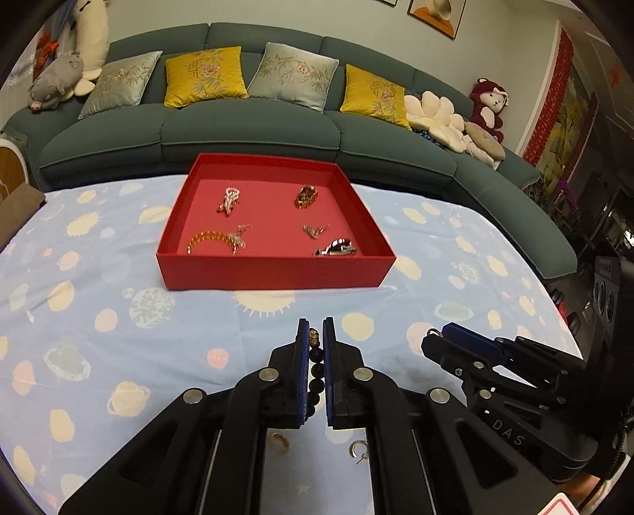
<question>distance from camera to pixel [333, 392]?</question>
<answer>7.1cm</answer>
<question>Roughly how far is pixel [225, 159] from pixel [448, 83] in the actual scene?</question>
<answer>210.2cm</answer>
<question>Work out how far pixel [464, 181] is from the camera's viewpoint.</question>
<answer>105.0cm</answer>
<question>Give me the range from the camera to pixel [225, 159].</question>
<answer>35.2cm</answer>
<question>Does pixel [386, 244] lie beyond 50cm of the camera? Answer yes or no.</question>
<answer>no</answer>
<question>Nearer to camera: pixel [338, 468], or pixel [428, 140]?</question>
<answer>pixel [338, 468]</answer>
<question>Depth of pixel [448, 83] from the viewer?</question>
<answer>139.6cm</answer>
